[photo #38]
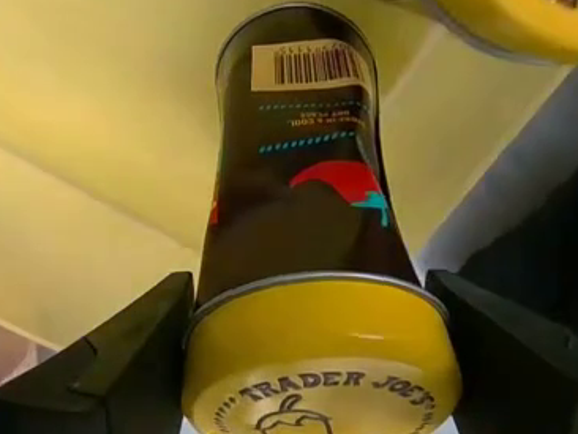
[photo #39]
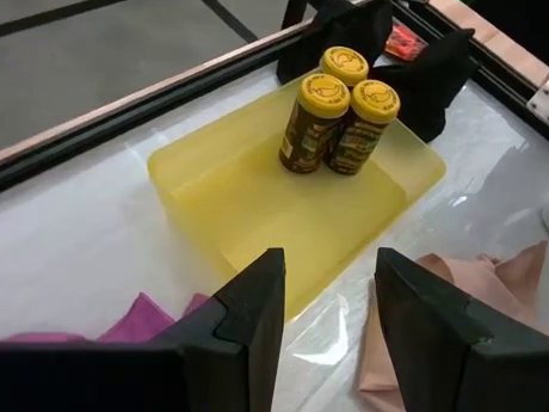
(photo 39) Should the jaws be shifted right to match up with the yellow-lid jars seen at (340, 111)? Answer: yes
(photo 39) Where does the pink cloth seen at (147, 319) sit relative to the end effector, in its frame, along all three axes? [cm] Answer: Travel 12.4 centimeters to the left, 12.6 centimeters down and 14.3 centimeters forward.
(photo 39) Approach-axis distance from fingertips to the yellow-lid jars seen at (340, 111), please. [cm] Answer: 27.1 centimeters along the approach axis.
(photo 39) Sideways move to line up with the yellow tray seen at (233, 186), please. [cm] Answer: I'd say 8.2 centimeters to the left.
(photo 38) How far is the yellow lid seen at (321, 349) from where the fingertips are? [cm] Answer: Around 3.8 centimeters to the yellow lid seen at (321, 349).
